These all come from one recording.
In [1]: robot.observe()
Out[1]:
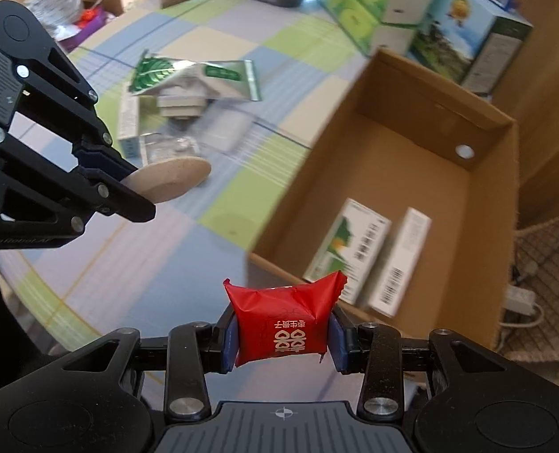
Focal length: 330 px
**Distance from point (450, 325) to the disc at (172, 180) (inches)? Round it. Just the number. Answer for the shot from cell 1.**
12

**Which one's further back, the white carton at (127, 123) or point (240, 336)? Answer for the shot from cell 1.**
white carton at (127, 123)

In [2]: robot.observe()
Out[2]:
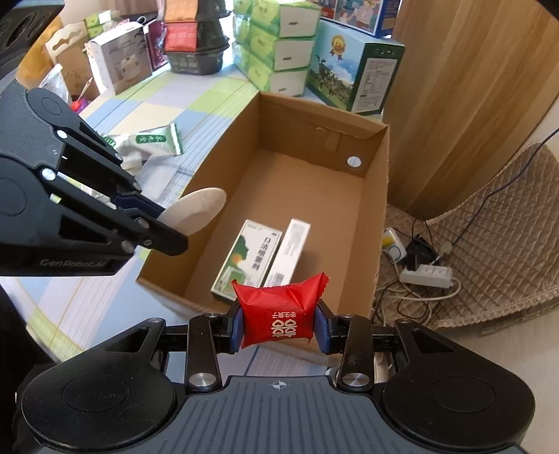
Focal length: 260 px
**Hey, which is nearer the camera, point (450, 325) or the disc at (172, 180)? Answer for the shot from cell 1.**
disc at (172, 180)

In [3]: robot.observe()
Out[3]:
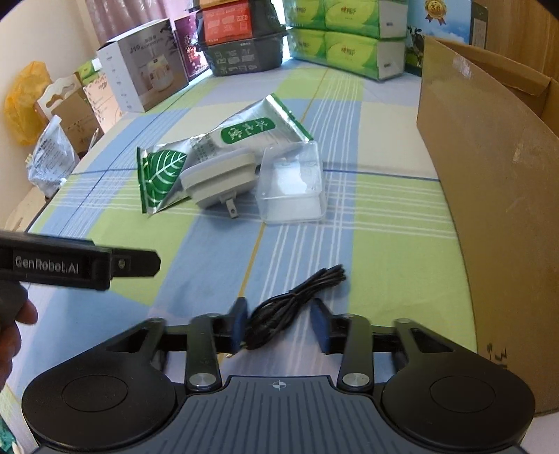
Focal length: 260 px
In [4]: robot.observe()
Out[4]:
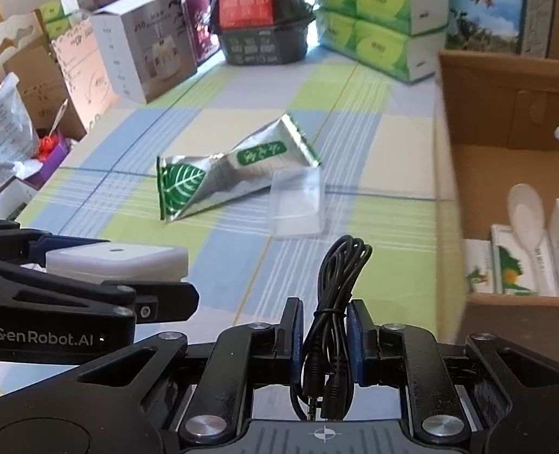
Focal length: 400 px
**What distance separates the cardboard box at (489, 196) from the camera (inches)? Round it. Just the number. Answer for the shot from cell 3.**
5

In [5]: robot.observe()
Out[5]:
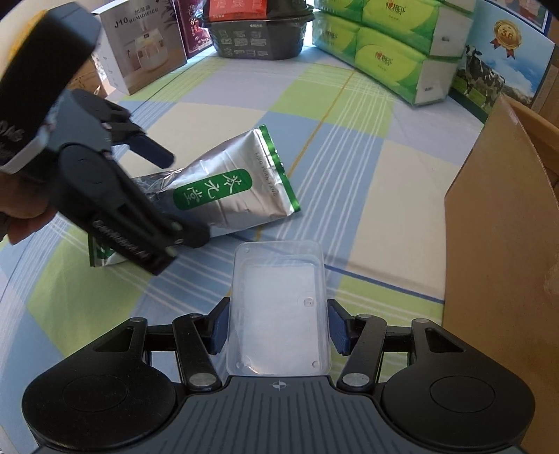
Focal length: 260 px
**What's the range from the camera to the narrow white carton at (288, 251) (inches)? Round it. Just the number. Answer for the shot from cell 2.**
12

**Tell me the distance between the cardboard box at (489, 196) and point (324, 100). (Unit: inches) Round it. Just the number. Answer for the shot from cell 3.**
12

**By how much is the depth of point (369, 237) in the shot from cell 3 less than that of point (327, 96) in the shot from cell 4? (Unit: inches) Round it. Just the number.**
16

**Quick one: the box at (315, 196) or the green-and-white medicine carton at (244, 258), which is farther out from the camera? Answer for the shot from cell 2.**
box

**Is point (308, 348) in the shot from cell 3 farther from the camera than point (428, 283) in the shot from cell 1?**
no

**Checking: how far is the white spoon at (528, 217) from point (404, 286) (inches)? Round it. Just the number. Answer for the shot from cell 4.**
5

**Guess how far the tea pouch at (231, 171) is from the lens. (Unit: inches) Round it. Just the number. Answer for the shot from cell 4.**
18

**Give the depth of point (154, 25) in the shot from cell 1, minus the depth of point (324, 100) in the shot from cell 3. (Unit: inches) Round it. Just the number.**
8

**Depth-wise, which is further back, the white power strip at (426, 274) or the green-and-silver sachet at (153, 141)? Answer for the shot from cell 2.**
white power strip

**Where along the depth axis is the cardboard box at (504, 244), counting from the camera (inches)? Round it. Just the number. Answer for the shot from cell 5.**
4

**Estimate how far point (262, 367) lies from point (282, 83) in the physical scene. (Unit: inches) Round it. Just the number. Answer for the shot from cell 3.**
18

